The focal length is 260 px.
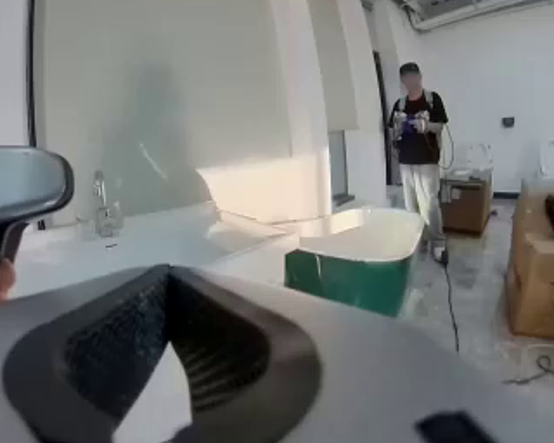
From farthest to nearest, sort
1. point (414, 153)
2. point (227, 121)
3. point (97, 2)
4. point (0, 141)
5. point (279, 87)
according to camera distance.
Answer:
point (414, 153), point (279, 87), point (227, 121), point (97, 2), point (0, 141)

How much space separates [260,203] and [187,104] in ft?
2.317

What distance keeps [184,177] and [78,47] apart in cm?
75.9

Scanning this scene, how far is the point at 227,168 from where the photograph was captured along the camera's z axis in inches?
52.68

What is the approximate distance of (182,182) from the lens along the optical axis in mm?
1157

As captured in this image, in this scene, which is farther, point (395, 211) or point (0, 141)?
point (395, 211)

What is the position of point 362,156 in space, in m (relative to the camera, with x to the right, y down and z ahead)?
(0.763, -0.529, 2.329)

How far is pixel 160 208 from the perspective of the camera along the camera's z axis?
43.24 inches

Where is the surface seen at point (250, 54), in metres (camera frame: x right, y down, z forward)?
(-0.102, -0.952, 1.323)

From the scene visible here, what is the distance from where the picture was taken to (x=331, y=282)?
38.65 inches

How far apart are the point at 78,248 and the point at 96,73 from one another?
70.6 cm

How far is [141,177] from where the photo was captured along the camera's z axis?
1002 mm

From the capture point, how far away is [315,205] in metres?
1.719

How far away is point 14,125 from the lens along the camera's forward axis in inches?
19.72

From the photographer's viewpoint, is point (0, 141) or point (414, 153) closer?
point (0, 141)

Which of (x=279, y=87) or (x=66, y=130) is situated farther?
(x=279, y=87)

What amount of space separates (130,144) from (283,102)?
101.4 centimetres

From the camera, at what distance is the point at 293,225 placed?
60.52 inches

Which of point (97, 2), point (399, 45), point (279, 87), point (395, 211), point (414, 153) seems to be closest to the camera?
point (97, 2)

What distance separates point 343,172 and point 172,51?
1828mm

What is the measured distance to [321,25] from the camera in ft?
5.838

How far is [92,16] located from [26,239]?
37.70 inches

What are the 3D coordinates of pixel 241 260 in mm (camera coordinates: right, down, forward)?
(-86, 99, 679)
